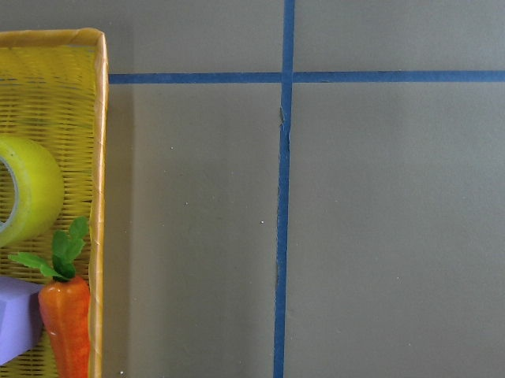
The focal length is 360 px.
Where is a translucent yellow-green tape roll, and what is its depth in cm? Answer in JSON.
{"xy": [32, 179], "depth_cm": 33.0}
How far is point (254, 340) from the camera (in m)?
0.358
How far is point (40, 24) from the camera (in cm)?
37.8
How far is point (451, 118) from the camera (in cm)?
33.6
